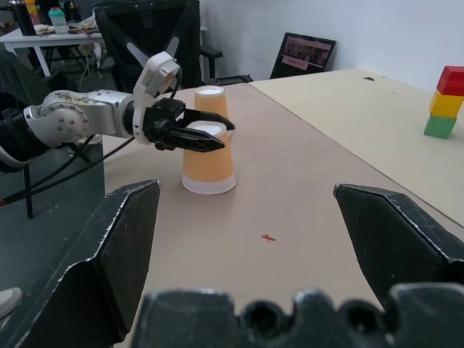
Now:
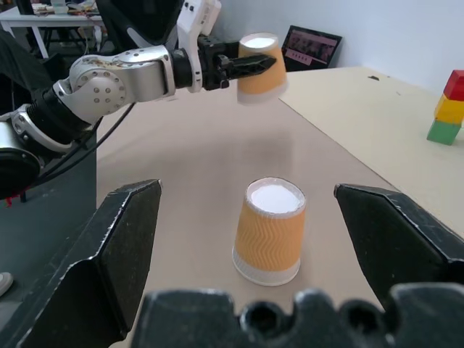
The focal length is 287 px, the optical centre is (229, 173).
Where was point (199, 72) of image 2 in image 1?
moved
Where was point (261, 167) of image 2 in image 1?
[261, 168]
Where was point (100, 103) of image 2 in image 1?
moved
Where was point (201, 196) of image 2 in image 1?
[204, 198]
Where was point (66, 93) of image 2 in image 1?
moved
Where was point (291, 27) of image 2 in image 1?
[286, 34]
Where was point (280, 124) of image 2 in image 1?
[279, 127]
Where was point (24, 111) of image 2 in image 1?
moved
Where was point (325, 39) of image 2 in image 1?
[319, 44]
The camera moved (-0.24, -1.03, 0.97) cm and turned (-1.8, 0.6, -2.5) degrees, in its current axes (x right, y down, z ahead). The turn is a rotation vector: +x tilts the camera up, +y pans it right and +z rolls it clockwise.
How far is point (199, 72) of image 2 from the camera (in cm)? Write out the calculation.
Match in image 1: it moved, so can't triangulate
Depth ≈ 35.8 cm
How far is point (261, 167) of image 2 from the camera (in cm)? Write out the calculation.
Match in image 1: (261, 168)
Lens distortion: small
Without the rotation = (261, 168) rotated by (1.8, -0.6, 2.5) degrees = (258, 160)
Shift in y = 160 - 167 = -7 px, too small to triangulate
Depth ≈ 42.7 cm
